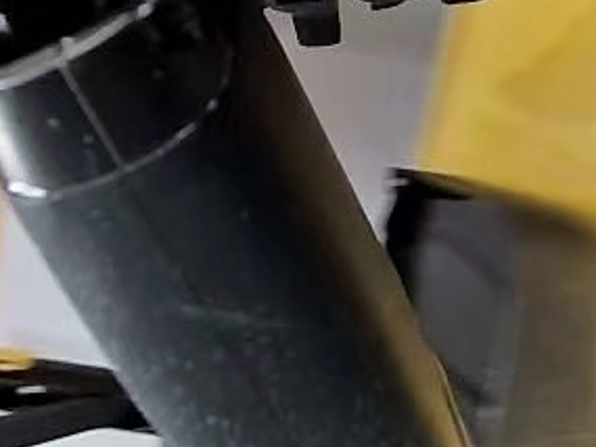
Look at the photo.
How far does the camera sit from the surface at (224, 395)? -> 6.7 cm
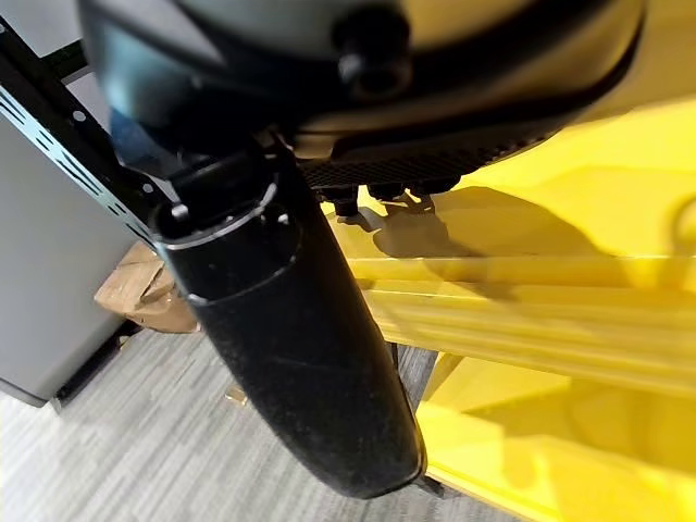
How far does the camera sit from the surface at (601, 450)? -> 36.8 cm
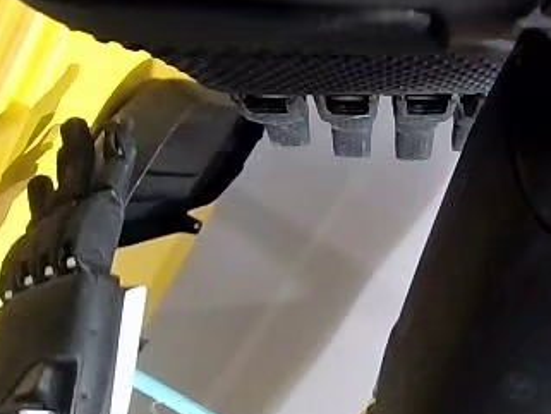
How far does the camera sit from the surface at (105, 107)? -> 37.5 cm
